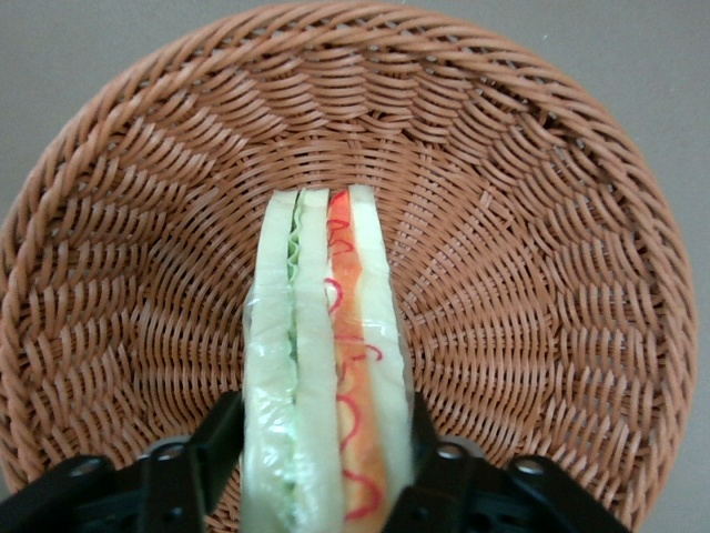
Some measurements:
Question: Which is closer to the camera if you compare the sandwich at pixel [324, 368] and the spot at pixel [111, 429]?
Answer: The sandwich at pixel [324, 368].

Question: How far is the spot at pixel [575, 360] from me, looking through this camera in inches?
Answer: 8.6 inches.

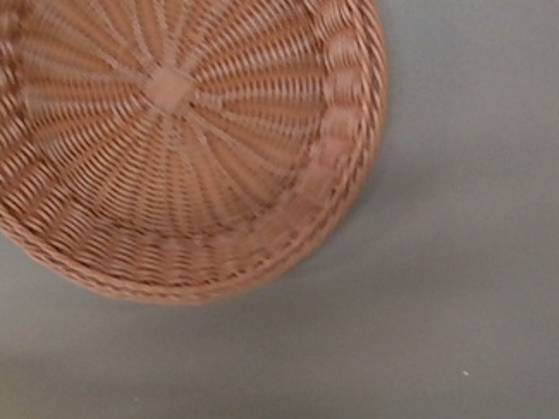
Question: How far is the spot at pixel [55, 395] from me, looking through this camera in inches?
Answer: 22.1 inches.

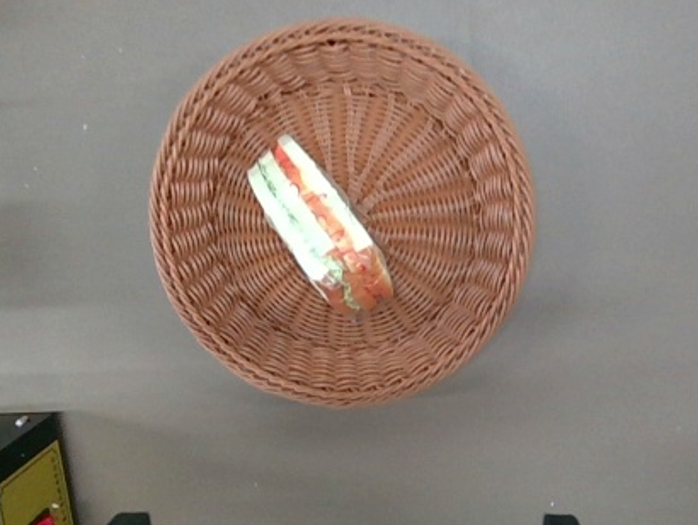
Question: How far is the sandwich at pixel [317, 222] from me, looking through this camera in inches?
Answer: 18.4 inches.

